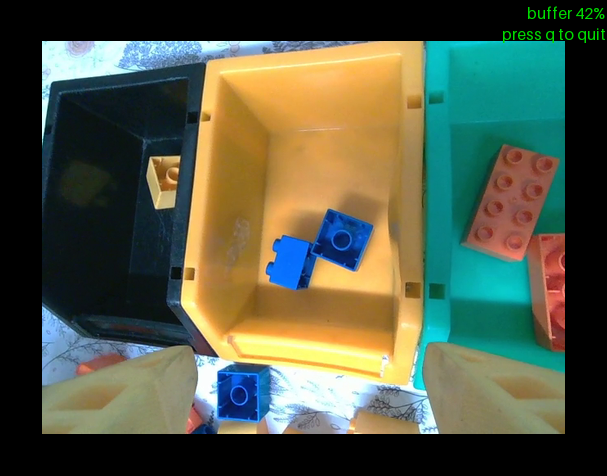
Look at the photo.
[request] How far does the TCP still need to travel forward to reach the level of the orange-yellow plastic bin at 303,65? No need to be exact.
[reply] About 0.12 meters
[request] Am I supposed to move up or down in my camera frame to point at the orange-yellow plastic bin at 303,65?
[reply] Up
